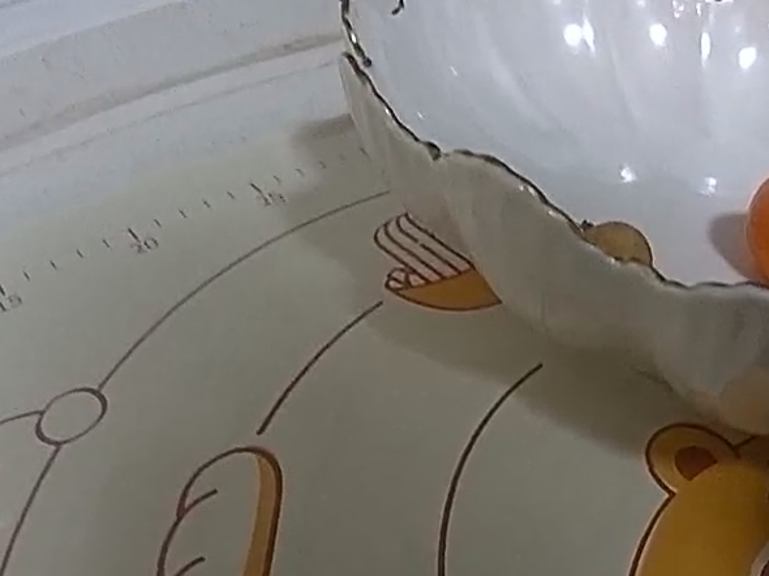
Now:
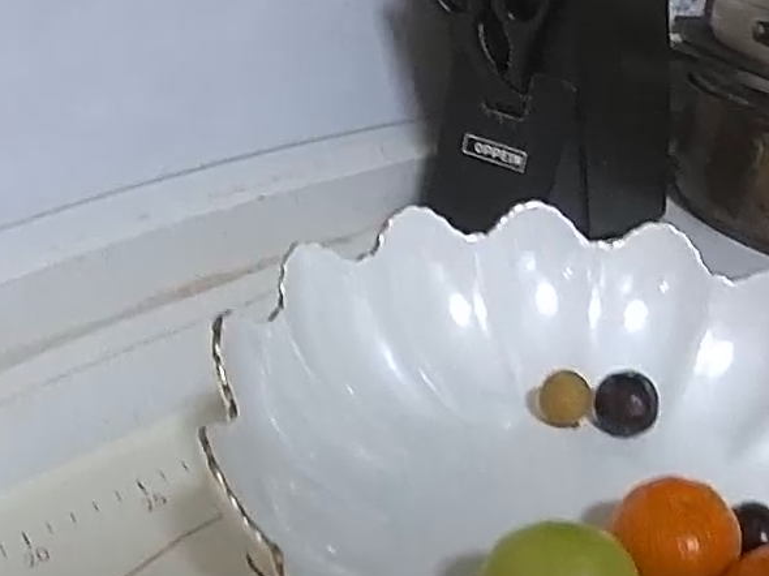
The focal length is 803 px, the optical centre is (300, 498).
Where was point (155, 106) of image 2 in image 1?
out of view
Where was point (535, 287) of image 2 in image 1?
[646, 23]
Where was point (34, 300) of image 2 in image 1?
[133, 45]
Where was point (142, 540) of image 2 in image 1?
[258, 228]
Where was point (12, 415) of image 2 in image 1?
[111, 144]
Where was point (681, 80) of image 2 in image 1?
out of view
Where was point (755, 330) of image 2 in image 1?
out of view
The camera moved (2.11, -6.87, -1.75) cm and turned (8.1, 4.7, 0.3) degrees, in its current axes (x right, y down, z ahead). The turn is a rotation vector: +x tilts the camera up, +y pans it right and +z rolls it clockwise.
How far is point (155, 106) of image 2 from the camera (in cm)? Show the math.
In image 1: out of view, so can't triangulate
Depth ≈ 35.9 cm
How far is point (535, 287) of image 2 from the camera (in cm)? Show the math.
In image 1: (646, 23)
Lens distortion: too large to triangulate
Depth ≈ 33.6 cm
